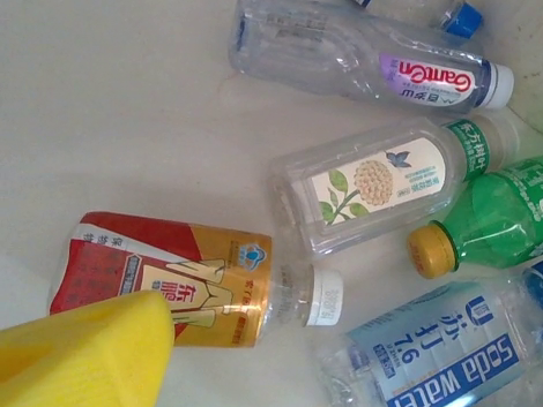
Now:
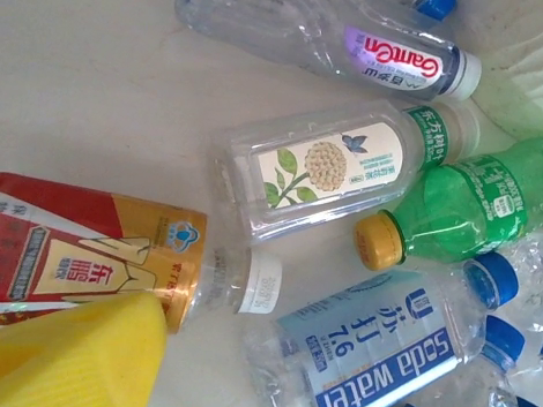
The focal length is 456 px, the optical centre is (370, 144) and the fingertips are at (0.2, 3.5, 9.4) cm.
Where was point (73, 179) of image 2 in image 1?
[157, 213]
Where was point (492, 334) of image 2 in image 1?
out of view
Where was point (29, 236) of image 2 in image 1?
[126, 264]
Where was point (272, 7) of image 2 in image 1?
[312, 45]
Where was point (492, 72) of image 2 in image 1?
[525, 79]
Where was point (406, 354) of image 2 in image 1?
[470, 360]
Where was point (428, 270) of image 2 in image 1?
[485, 279]
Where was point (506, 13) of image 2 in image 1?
[530, 22]
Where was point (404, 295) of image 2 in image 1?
[464, 303]
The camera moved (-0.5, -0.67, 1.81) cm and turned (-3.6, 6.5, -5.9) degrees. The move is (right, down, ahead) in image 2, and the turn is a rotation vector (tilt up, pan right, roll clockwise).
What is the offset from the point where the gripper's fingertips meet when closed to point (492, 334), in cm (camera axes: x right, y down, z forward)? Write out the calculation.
Same point in image 1: out of view, so can't triangulate
Depth by eye ≈ 27.4 cm
Right of the camera ≈ 7.4 cm
Down from the camera ≈ 11.6 cm
Offset = (right, down, depth) - fingertips = (7.4, 11.6, 27.4) - (0.2, 3.5, 9.4) = (7.2, 8.1, 18.0) cm
If I closed now, would that point be between the fingertips? no
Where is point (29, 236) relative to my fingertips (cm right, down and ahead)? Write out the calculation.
Same point in image 1: (126, 264)
Lens distortion: small
Without the rotation = (126, 264) rotated by (3.6, -6.5, 5.9) degrees = (48, 212)
Shift in y = 212 - 236 = -24 px
Pixels from centre = 212 - 144 = 68 px
Depth = (focal length · move down - pixels from centre · move ahead) / shift = (456 · (-0.67) - 68 · 1.81) / (-24) = (-305.52 - 123.08) / (-24) = -428.6 / (-24) = 17.9 cm
Right of the camera ≈ -13.6 cm
Down from the camera ≈ 3.7 cm
Offset = (right, down, depth) - fingertips = (-13.6, 3.7, 17.9) - (0.2, 3.5, 9.4) = (-13.8, 0.2, 8.5) cm
If I closed now, would that point be between the fingertips? no
